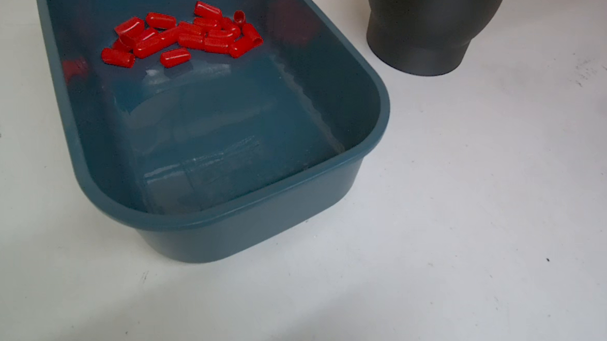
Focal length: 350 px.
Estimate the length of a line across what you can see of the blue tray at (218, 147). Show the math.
Physical size ~ 16.4 cm
Opposite edges: (64, 127), (363, 57)
Apparent size = sqrt((363 - 64)**2 + (127 - 57)**2) = 307 px
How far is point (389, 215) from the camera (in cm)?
23.3
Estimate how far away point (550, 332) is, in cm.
19.9
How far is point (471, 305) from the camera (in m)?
0.20
